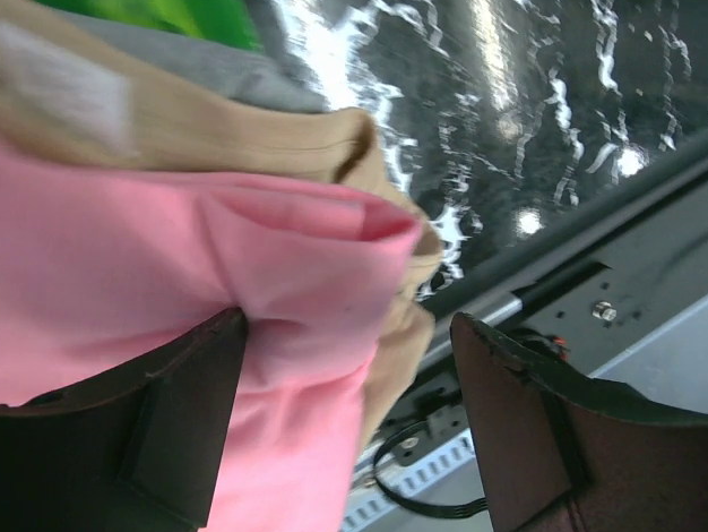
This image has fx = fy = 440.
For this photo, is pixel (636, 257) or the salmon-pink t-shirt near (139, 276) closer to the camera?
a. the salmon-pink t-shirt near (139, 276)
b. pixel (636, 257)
a.
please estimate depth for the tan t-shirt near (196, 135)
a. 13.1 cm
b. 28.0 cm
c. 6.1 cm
a.
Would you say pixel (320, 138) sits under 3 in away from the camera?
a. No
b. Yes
a.
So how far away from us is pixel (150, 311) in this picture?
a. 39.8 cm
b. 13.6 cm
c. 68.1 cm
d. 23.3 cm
b.
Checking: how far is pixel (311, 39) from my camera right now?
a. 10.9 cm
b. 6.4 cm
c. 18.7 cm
c.
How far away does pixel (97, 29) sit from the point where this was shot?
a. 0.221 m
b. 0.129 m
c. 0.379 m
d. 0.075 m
b.
